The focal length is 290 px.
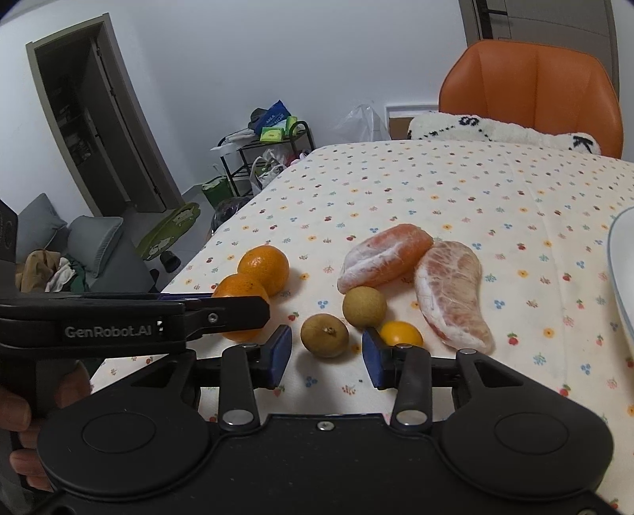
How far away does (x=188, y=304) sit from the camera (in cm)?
11.5

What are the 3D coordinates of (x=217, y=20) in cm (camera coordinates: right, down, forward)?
(-72.4, -160.8, 137.7)

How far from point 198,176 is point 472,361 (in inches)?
110.39

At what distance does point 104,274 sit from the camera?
3.769ft

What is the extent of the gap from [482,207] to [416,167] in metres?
0.116

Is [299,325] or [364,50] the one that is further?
[364,50]

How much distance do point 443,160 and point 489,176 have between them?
7.0 centimetres

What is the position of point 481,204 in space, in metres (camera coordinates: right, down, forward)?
(0.146, -0.055, 0.248)

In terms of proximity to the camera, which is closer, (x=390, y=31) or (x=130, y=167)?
(x=390, y=31)

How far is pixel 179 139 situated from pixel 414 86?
199.5cm

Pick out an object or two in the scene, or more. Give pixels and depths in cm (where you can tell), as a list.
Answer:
- brown round fruit (325, 335): 16.1 cm
- held orange (238, 289)
- small orange fruit (401, 333): 14.8 cm

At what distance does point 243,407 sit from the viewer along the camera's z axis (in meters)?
0.061

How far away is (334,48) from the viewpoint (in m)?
1.341

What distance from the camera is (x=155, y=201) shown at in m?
2.517

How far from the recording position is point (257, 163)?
1.737 meters

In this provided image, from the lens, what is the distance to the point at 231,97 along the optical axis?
1788mm

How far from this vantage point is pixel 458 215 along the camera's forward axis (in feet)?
0.802

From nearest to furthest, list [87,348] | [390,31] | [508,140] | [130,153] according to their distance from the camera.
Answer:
[87,348] < [508,140] < [390,31] < [130,153]
